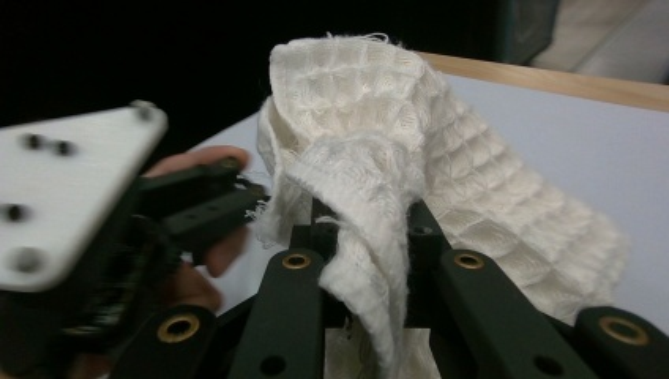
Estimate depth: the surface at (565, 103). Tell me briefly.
Estimated at 362 millimeters.
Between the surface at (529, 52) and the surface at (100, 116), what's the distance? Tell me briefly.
About 1949 millimeters apart.
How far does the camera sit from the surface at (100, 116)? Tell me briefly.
That's 101 millimeters.
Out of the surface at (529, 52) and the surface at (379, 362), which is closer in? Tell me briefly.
I'd say the surface at (379, 362).
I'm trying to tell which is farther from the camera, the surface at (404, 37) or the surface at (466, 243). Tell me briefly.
I'd go with the surface at (404, 37).
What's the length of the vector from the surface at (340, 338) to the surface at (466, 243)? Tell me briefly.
roughly 100 millimeters
